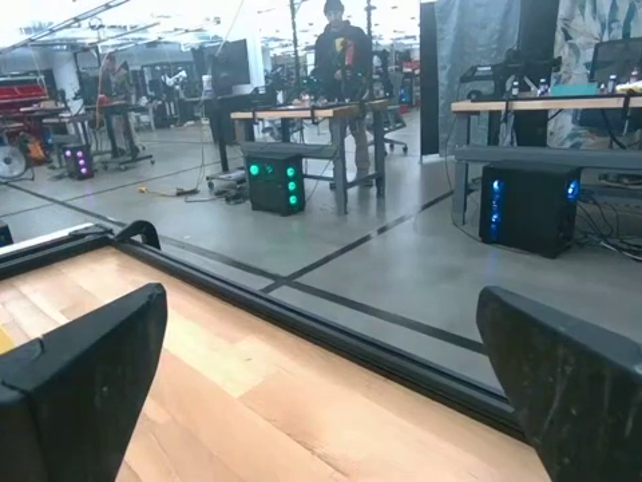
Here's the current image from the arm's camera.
The point at (x=417, y=224) lies at roughly 3.09 m from the camera.
The camera is separated from the point at (x=383, y=143) by 3.60 m.
The distance from the camera to the point at (x=404, y=166) is 4.70 m.
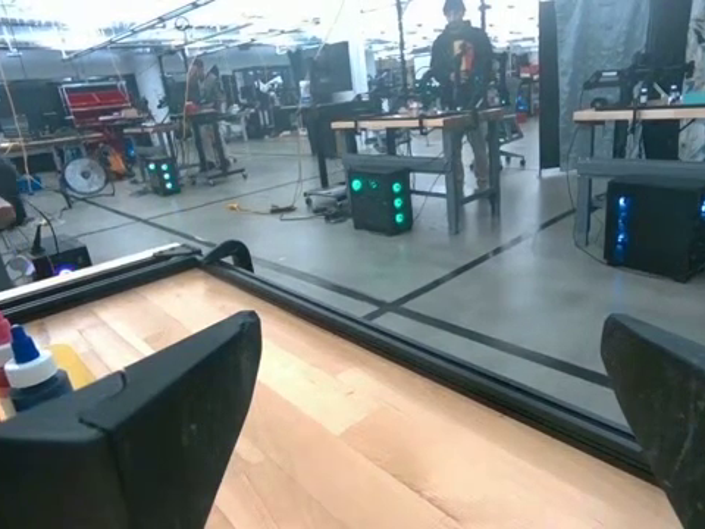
The point at (x=229, y=137) lies at roughly 5.31 m from the camera.
The camera is separated from the point at (x=19, y=365) by 0.34 m.
The distance from the camera to the point at (x=149, y=124) is 4.98 m.
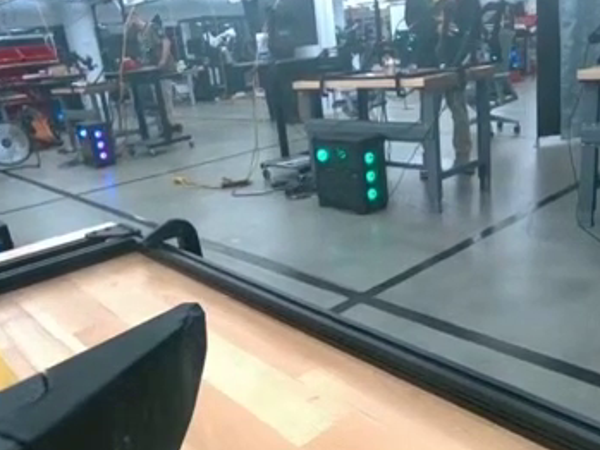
The point at (x=569, y=179) lies at roughly 3.60 m from the camera.
The camera is separated from the point at (x=406, y=354) by 0.41 m.
The distance from the camera to the point at (x=478, y=297) is 2.23 m.
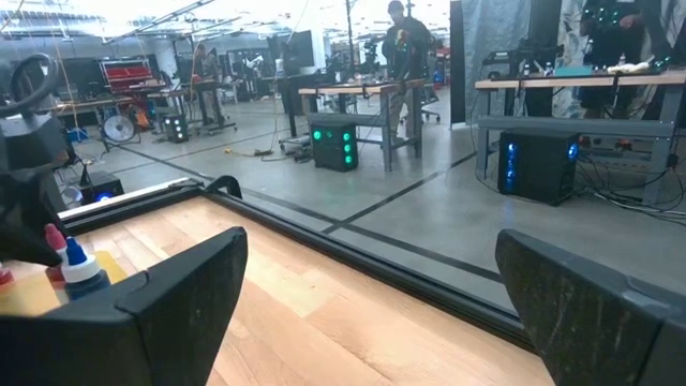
The point at (x=513, y=59) lies at roughly 2.61 m from the camera.
The camera is separated from the point at (x=660, y=252) by 1.73 m.
The distance from the camera to the point at (x=138, y=62) is 4.59 m.
